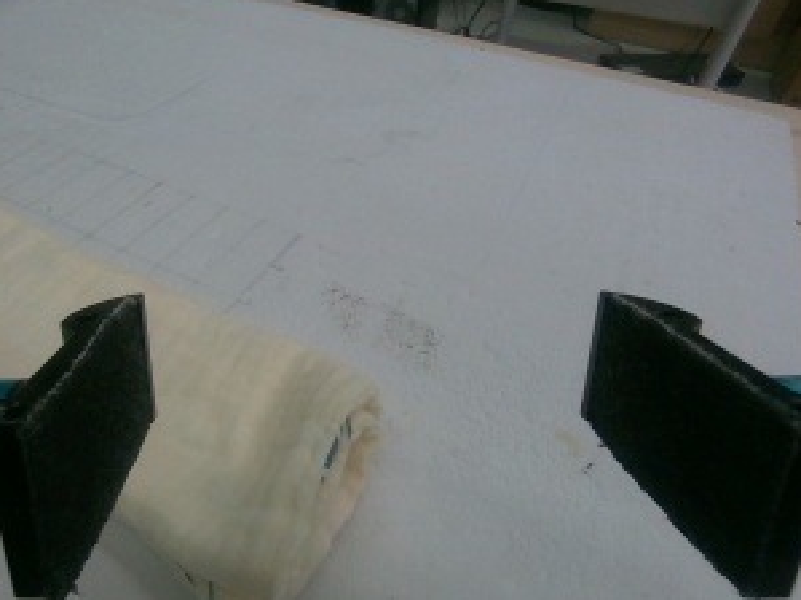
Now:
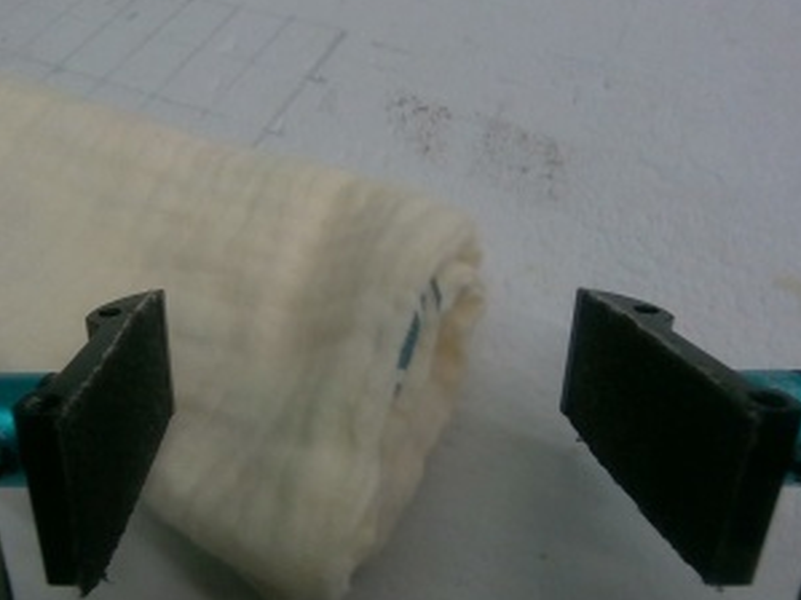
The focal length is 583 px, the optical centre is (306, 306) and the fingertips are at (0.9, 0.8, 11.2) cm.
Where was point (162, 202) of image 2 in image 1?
[175, 349]
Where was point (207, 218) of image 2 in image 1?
[208, 364]
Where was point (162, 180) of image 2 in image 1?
[177, 334]
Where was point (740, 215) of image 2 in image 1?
[541, 389]
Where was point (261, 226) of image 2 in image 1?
[242, 373]
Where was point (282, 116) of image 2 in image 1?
[250, 291]
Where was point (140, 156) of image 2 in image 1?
[165, 316]
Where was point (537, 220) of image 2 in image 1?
[414, 382]
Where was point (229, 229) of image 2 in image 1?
[222, 373]
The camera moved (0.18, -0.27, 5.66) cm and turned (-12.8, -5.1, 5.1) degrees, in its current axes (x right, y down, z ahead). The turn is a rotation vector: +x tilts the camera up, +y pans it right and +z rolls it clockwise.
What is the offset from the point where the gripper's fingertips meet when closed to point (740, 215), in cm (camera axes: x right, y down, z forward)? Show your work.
In image 1: (541, 389)
Lens distortion: small
Corrected for the turn = (541, 389) rotated by (12.8, 5.1, -5.1) degrees = (604, 234)
Shift in x = 604 − 740 = -136 px
Pixels from centre = 604 − 306 = 298 px
Depth = (focal length × move right − pixels from centre × move ahead) / shift = (583 × 0.18 − 298 × 5.66) / (-136) = (104.94 − 1686.68) / (-136) = -1581.74 / (-136) = 11.6 cm
Right of the camera = (x − centre x) × depth / focal length = (740 − 306) × 11.6 / 583 = 8.6 cm
Down from the camera = (y − centre y) × depth / focal length = (215 − 306) × 11.6 / 583 = -1.8 cm
Offset = (right, down, depth) − fingertips = (8.6, -1.8, 11.6) − (0.9, 0.8, 11.2) = (7.7, -2.6, 0.4) cm
Between the fingers? no
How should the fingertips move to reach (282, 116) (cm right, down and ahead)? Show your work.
In image 1: (250, 291)
Lens distortion: small
Corrected for the turn = (250, 291) rotated by (12.8, 5.1, -5.1) degrees = (294, 161)
Shift in y = 161 − 116 = 45 px
Pixels from centre = 161 − 306 = -145 px
Depth = (focal length × move down − pixels from centre × move ahead) / shift = (583 × (-0.27) − (-145) × 5.66) / 45 = (-157.41 − (-820.7)) / 45 = 663.29 / 45 = 14.7 cm
Right of the camera = (x − centre x) × depth / focal length = (282 − 306) × 14.7 / 583 = -0.6 cm
Down from the camera = (y − centre y) × depth / focal length = (116 − 306) × 14.7 / 583 = -4.8 cm
Offset = (right, down, depth) − fingertips = (-0.6, -4.8, 14.7) − (0.9, 0.8, 11.2) = (-1.5, -5.6, 3.5) cm
Between the fingers? no
